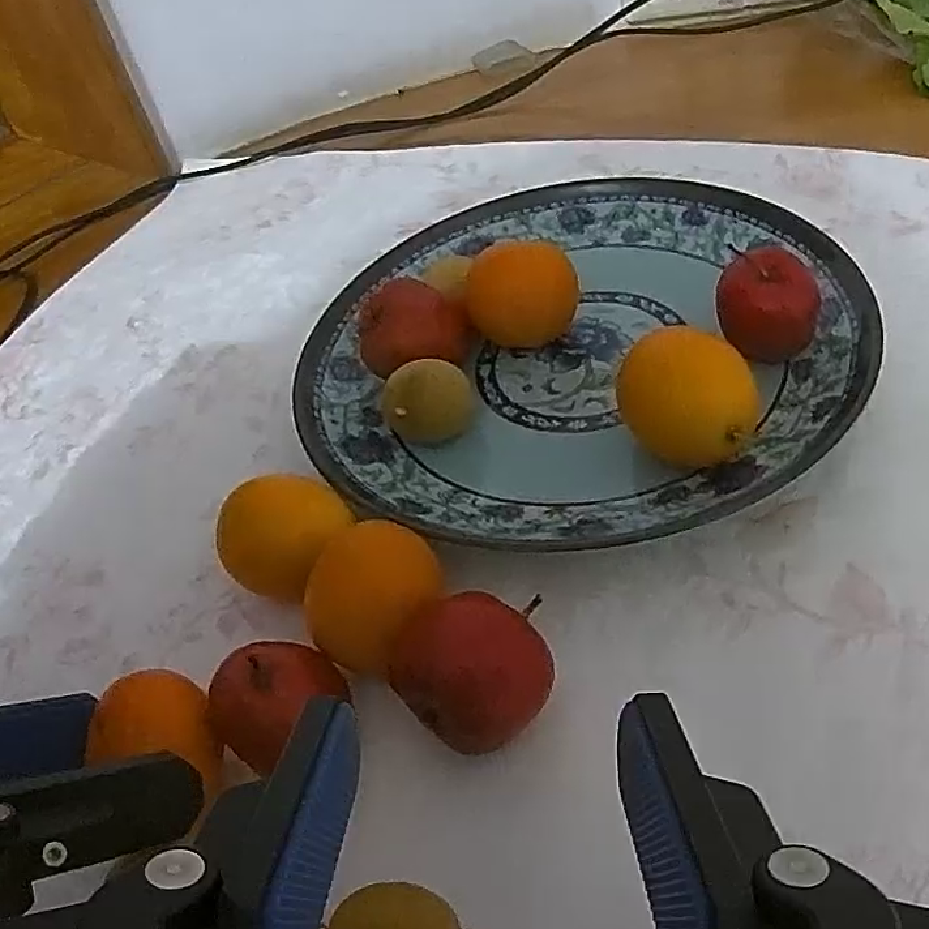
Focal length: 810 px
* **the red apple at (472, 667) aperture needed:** 3.2 centimetres
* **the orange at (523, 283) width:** 3.3 centimetres
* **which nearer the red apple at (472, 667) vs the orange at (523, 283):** the red apple
